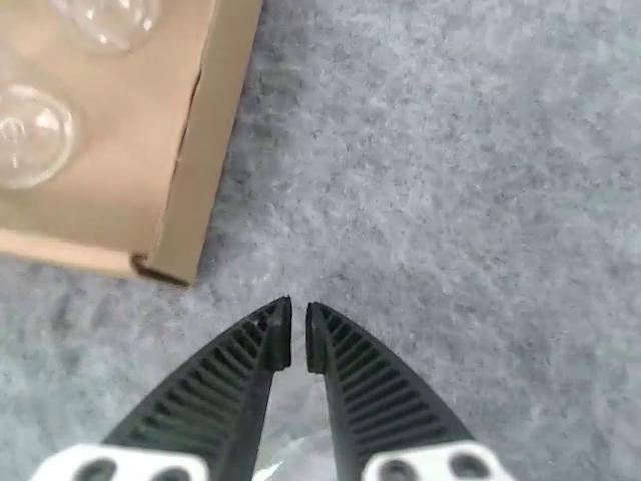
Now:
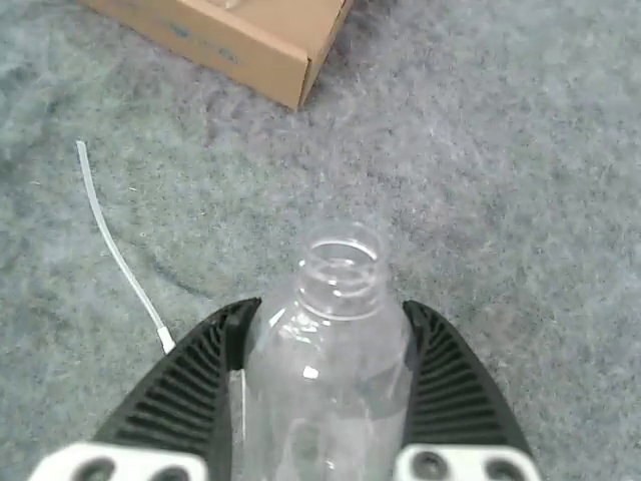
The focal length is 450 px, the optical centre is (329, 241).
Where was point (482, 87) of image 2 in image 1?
[461, 170]
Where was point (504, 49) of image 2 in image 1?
[479, 104]
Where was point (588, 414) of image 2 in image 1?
out of view
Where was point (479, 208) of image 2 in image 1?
[510, 360]
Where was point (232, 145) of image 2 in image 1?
[106, 367]
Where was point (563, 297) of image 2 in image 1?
out of view
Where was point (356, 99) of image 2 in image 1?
[277, 243]
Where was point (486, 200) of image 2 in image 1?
[517, 344]
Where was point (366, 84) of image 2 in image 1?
[286, 216]
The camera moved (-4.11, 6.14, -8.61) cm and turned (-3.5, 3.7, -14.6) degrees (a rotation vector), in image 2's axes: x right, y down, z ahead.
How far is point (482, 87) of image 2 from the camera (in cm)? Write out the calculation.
Same point in image 1: (461, 170)
Lens distortion: small
Corrected for the turn = (461, 170) rotated by (3.5, -3.7, 14.6) degrees = (448, 175)
Disparity in y = 175 - 87 = 88 px
Pixels from centre = 175 - 241 = -66 px
Depth = (focal length · move down - pixels from centre · move ahead) / disparity = (450 · 6.14 - (-66) · (-8.61)) / 88 = (2763 - 568.26) / 88 = 2194.74 / 88 = 24.9 cm
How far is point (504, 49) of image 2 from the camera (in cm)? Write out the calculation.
Same point in image 1: (479, 104)
Lens distortion: small
Corrected for the turn = (479, 104) rotated by (3.5, -3.7, 14.6) degrees = (483, 116)
Disparity in y = 116 - 49 = 67 px
Pixels from centre = 116 - 241 = -125 px
Depth = (focal length · move down - pixels from centre · move ahead) / disparity = (450 · 6.14 - (-125) · (-8.61)) / 67 = (2763 - 1076.25) / 67 = 1686.75 / 67 = 25.2 cm
